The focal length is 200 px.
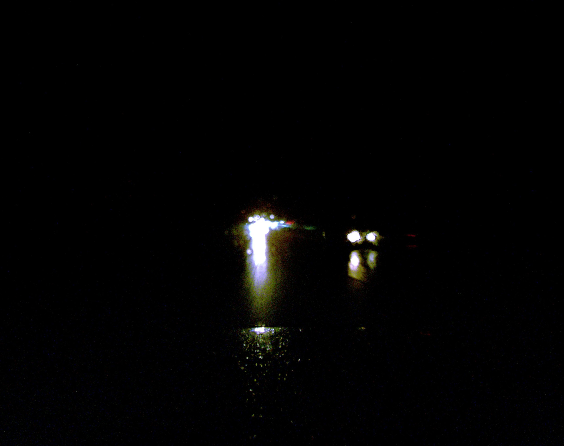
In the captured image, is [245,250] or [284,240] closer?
[245,250]

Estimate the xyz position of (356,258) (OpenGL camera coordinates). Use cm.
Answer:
(340, -152, -918)

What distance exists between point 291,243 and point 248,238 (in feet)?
24.7

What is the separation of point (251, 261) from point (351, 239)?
303 inches

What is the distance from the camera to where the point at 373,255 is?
10.2 meters

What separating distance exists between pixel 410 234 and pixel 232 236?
17.6 meters

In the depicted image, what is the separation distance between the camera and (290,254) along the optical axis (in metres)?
10.6

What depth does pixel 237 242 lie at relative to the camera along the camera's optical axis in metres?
16.8

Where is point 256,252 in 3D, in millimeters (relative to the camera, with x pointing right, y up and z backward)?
(-1556, -1588, -11535)

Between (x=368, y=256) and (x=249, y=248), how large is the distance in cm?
747

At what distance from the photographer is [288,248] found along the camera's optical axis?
12.7 m

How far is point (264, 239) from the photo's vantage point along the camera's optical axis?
19.6 m

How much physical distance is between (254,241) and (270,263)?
938cm

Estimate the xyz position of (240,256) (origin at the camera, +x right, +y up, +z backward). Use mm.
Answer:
(-2204, -1634, -10295)

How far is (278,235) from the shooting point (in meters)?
23.5

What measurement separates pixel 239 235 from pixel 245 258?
1348 centimetres

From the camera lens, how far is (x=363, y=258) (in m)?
9.08

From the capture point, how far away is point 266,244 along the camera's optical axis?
49.5 ft

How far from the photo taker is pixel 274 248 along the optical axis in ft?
42.3
